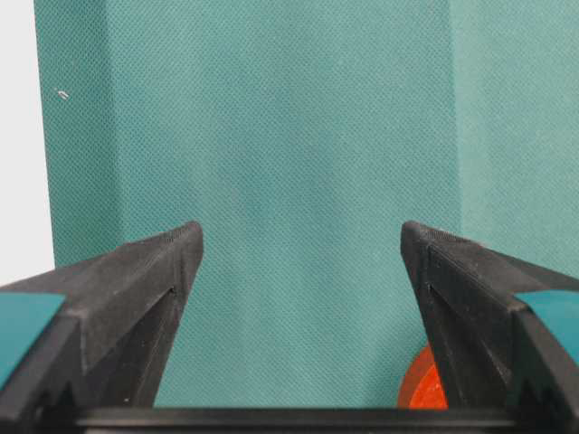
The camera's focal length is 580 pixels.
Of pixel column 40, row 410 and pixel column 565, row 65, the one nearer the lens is pixel column 40, row 410.
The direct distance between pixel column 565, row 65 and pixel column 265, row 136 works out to twelve centimetres.
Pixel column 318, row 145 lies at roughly twenty-two centimetres from the camera.
